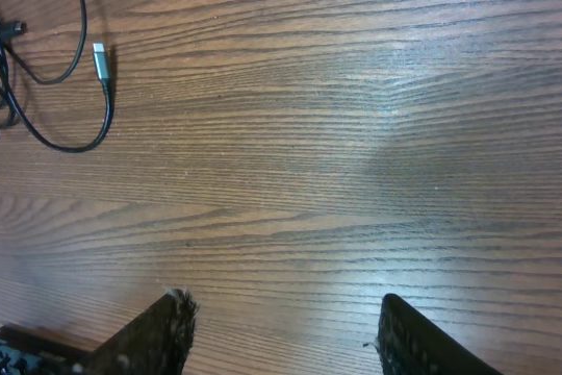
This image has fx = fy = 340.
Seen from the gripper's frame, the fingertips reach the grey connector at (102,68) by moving 161mm left, 44mm up and 227mm forward.
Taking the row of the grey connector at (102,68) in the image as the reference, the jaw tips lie below it.
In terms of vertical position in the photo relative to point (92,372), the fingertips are further up.
